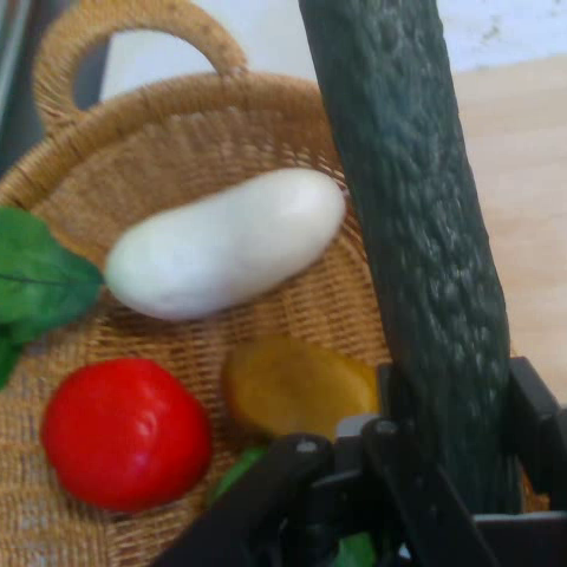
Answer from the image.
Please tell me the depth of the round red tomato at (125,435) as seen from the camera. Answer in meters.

Somewhere near 0.320 meters.

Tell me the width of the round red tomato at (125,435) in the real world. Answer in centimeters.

7.3 centimeters

